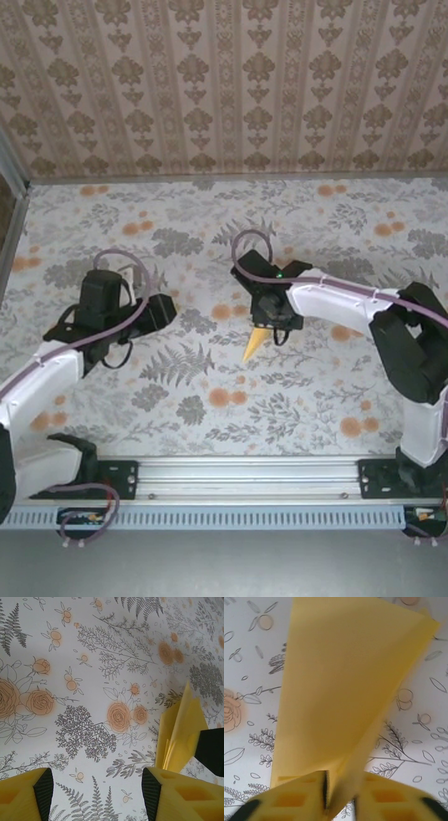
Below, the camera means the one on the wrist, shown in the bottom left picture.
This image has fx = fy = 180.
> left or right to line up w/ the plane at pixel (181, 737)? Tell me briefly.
Right, I think.
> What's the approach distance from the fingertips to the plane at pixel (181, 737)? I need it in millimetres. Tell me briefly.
Close to 150 mm.
